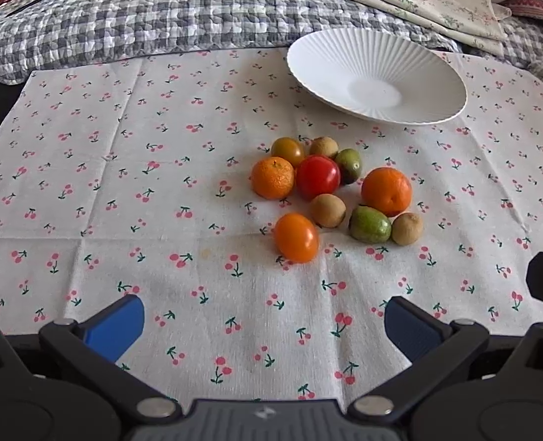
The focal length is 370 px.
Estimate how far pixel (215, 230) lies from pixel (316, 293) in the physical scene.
~9.7 centimetres
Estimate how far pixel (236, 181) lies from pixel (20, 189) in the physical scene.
~22.9 centimetres
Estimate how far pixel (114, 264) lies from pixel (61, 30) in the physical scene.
~41.0 centimetres
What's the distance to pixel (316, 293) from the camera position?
~26.7 centimetres
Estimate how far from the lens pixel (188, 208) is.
~31.4 centimetres
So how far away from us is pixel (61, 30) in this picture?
~44.0 centimetres
